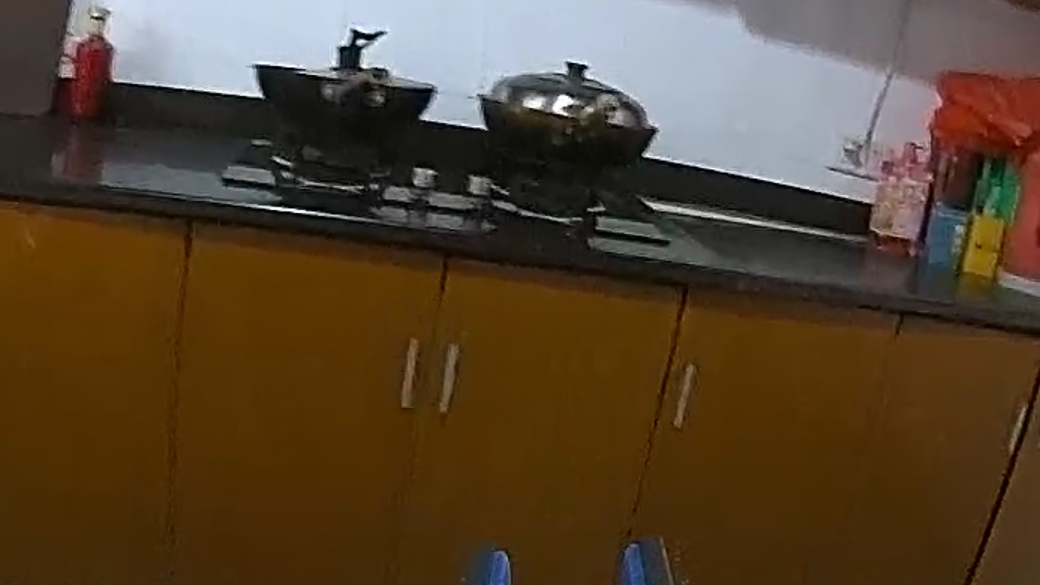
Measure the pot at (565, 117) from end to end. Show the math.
Physical size ≈ 24.8 cm
Edges: (497, 137), (638, 104)
Apparent size = √((638 - 497)² + (137 - 104)²) = 145 px
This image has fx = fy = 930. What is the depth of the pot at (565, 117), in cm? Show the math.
Distance = focal length × physical size / apparent size = 930 × 24.8 / 145 = 159.1 cm
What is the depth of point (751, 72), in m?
1.940
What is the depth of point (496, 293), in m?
1.367
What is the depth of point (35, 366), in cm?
122.8
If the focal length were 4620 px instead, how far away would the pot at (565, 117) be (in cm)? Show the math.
Distance = focal length × physical size / apparent size = 4620 × 24.8 / 145 = 790.2 cm
